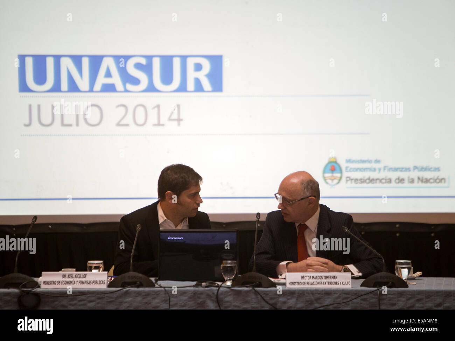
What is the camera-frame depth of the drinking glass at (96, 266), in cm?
649.3
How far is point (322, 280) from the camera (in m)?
6.220
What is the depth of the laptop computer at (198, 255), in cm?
638.0
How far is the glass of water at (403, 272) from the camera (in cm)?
641.0
